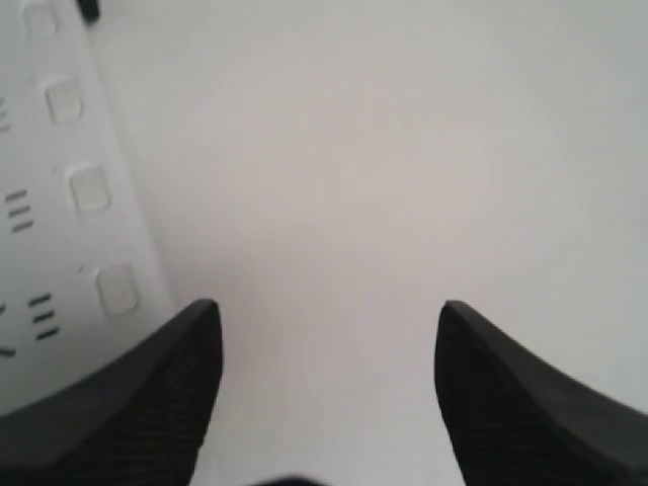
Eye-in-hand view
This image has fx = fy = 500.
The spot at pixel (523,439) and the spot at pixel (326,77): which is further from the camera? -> the spot at pixel (326,77)
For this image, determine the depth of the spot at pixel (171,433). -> about 87 millimetres
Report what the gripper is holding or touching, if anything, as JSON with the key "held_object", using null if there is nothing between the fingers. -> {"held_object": null}
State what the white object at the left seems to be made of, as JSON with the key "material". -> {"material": "plastic"}
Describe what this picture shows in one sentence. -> Two dark gripper fingers are open over a plain pale surface, with a white object bearing a row of light rounded squares and dark slot-like marks at the left.
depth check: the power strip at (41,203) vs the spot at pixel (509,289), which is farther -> the spot at pixel (509,289)
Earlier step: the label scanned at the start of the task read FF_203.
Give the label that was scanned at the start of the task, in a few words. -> FF_203
